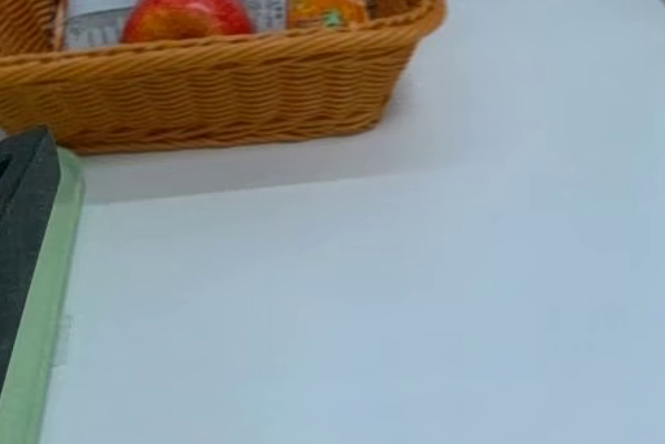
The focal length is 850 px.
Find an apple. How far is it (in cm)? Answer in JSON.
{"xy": [189, 8], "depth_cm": 46.7}
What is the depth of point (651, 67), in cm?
54.4
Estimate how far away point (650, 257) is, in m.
0.418
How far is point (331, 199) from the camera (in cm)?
46.6
